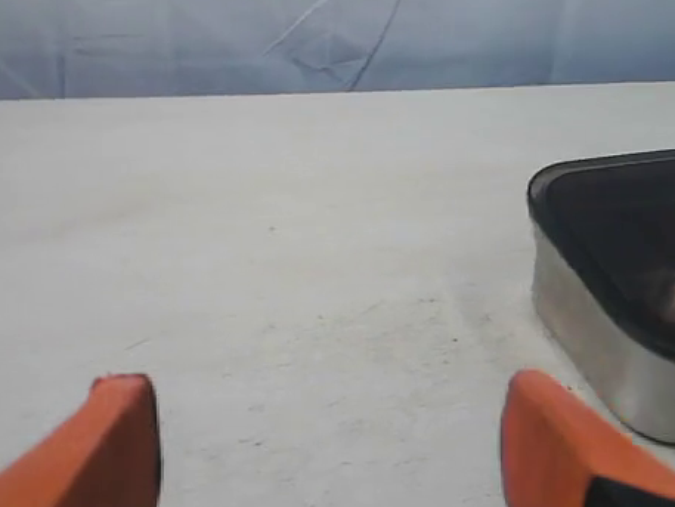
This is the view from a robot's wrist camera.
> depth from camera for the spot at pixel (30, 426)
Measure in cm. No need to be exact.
35 cm
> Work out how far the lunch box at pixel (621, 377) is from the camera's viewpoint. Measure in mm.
345 mm
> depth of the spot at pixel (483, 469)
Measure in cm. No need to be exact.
34 cm
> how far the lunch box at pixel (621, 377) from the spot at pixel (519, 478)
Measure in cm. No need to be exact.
26 cm
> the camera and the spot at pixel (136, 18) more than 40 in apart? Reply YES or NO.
NO
